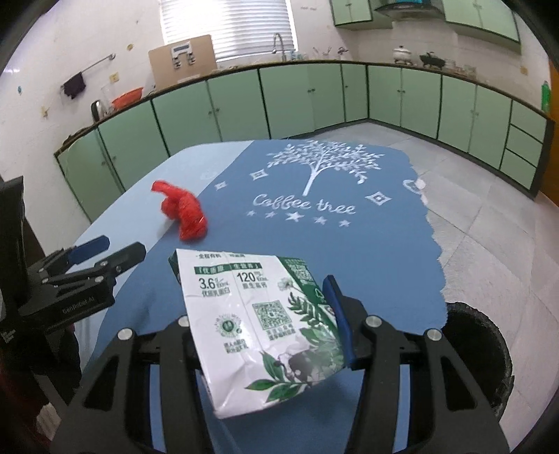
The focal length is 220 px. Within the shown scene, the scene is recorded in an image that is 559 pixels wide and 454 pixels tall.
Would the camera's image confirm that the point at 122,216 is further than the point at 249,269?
Yes

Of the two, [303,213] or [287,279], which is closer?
[287,279]

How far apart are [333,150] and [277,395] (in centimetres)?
38.7

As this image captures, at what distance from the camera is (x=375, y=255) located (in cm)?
18.7

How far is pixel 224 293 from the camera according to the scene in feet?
0.284

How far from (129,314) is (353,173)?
0.346 m

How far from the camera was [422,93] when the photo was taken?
1.408 meters

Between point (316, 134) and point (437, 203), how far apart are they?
1.382 m

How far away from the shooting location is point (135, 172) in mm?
1286

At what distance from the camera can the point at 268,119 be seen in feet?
5.467

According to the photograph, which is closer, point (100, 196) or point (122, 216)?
point (122, 216)

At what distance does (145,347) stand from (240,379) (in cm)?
3.9

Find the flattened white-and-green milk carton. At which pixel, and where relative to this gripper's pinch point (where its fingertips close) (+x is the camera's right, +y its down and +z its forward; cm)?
(266, 325), offset (-0.7, 0.3, -4.8)

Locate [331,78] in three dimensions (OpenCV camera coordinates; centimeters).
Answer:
(49.8, -148.3, 168.3)

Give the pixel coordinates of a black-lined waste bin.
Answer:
(479,346)

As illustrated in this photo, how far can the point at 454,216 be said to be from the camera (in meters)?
0.868

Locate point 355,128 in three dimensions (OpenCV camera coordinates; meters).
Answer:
(0.803, -1.084, 2.023)

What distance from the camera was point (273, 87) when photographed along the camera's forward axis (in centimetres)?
151.0

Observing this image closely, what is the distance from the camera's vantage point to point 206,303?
80mm
